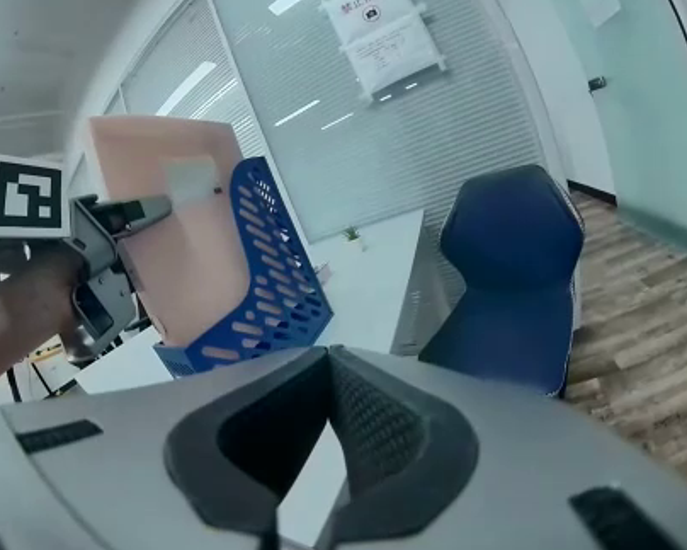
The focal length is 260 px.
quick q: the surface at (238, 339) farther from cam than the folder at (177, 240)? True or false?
True

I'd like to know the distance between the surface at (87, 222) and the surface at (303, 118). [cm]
102.4 centimetres

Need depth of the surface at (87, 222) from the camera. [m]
0.148 metres

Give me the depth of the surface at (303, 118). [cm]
95.3 centimetres

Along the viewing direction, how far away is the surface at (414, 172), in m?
0.926 metres

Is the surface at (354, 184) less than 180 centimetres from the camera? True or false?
True

